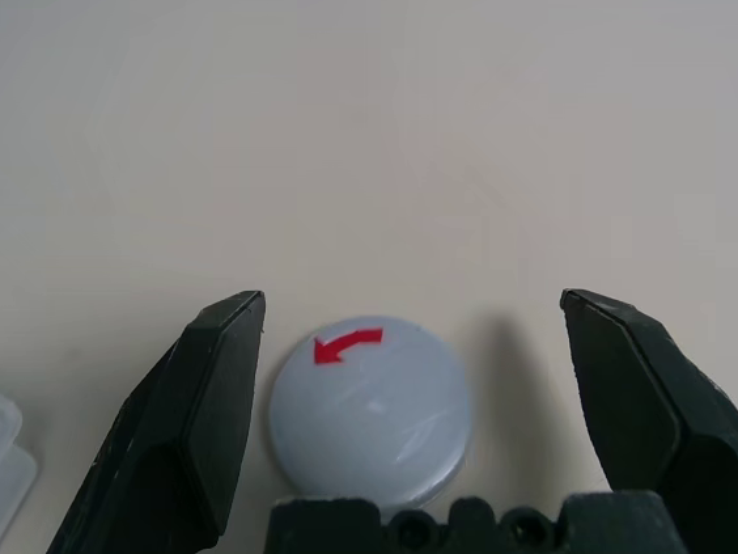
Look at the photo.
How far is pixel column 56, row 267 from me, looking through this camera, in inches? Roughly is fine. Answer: It's roughly 6in from the lens.
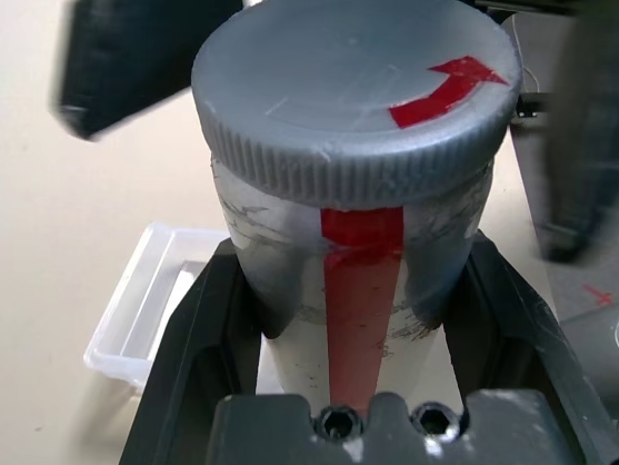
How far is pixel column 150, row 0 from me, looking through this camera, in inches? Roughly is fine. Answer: It's roughly 3in from the lens.
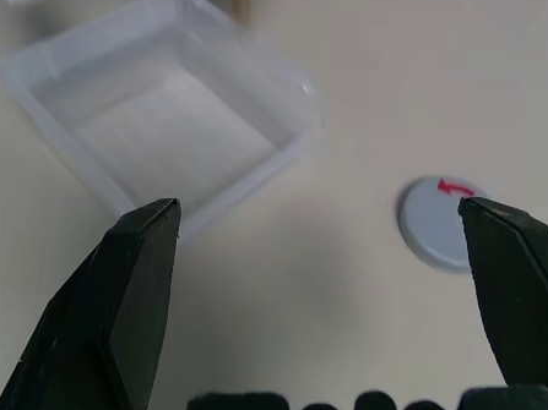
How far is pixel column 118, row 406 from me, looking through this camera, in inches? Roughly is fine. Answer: It's roughly 3in from the lens.
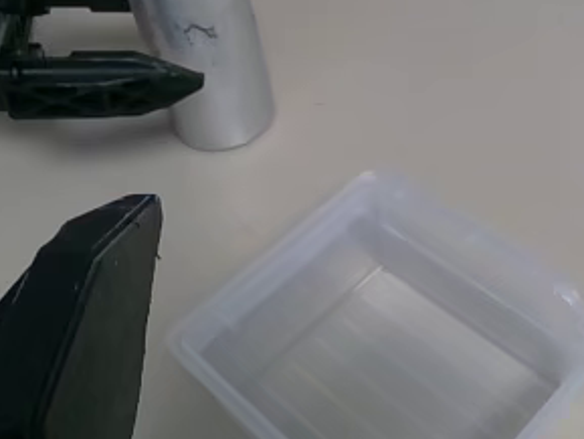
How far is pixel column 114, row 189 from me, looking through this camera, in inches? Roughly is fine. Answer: It's roughly 15in from the lens.
